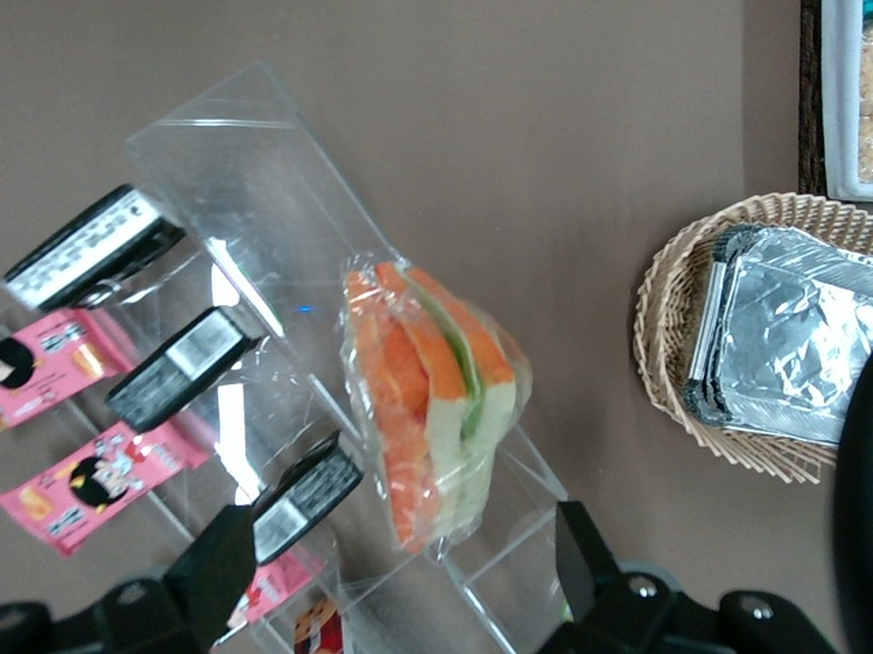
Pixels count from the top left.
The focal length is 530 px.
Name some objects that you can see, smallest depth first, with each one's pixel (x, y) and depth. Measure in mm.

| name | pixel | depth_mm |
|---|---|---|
| wrapped sandwich | [435, 384] | 180 |
| clear acrylic display stand | [272, 225] | 263 |
| pink snack package | [51, 360] | 320 |
| pink snack package | [71, 500] | 326 |
| wicker basket | [664, 334] | 403 |
| silver foil packet | [785, 338] | 445 |

